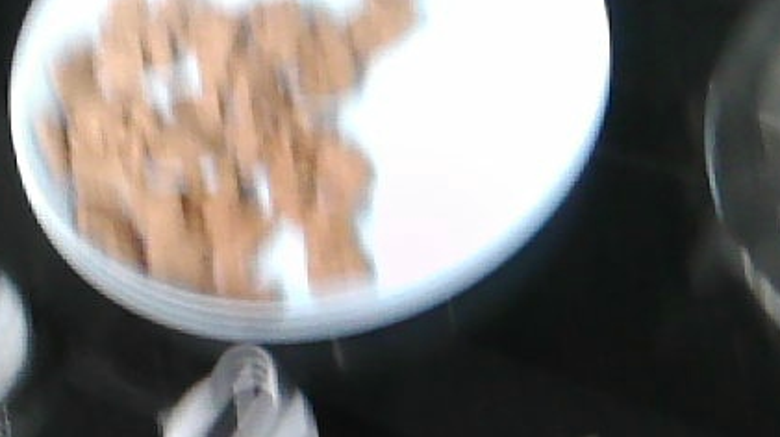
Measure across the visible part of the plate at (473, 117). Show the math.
True size ≈ 18.7 cm
Edge pixels: (10, 102), (604, 102)
Size in the image = 604 - 10 = 594 px
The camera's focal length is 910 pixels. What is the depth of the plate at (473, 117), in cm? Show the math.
Distance = focal length * true size / size in the image = 910 * 18.7 / 594 = 28.6 cm
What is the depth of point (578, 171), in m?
0.282
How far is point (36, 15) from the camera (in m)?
0.306
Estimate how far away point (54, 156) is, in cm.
29.1
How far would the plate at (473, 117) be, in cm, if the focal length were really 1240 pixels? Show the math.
Distance = focal length * true size / size in the image = 1240 * 18.7 / 594 = 39.0 cm
